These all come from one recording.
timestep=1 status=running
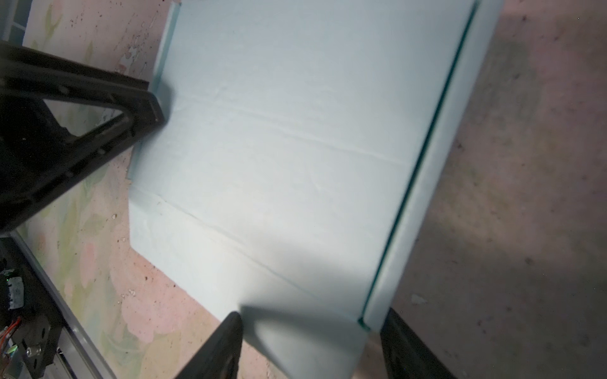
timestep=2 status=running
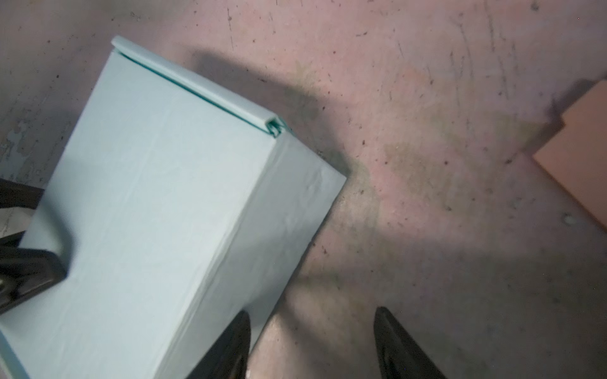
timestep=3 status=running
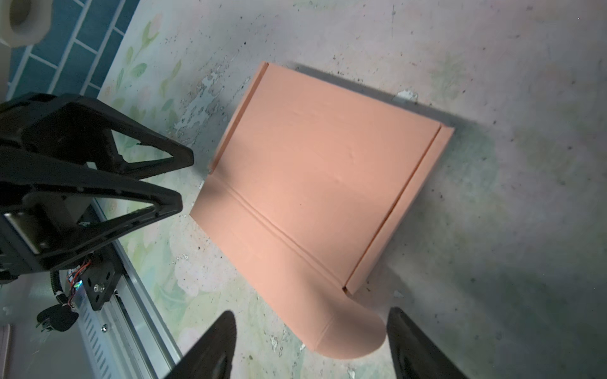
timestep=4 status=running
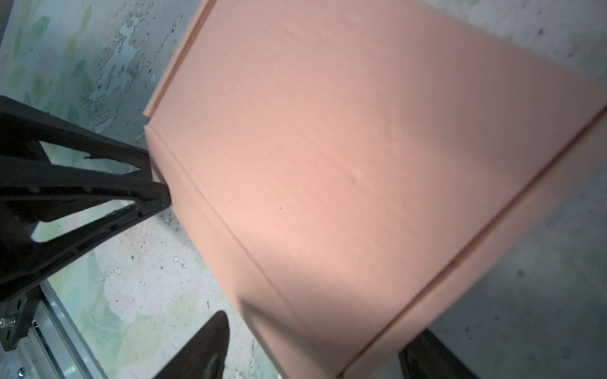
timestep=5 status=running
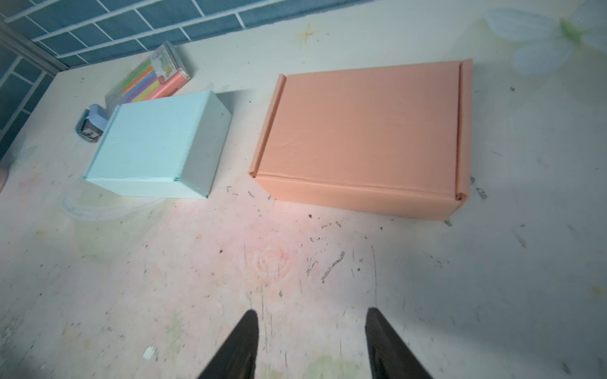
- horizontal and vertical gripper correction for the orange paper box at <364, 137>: right by 0.044 m; up by 0.053 m
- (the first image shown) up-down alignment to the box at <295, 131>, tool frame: up by 0.072 m
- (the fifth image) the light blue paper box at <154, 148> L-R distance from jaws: left by 0.163 m
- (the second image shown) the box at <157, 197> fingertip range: 0.080 m
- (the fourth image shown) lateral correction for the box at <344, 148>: right
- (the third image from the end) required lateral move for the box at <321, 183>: right
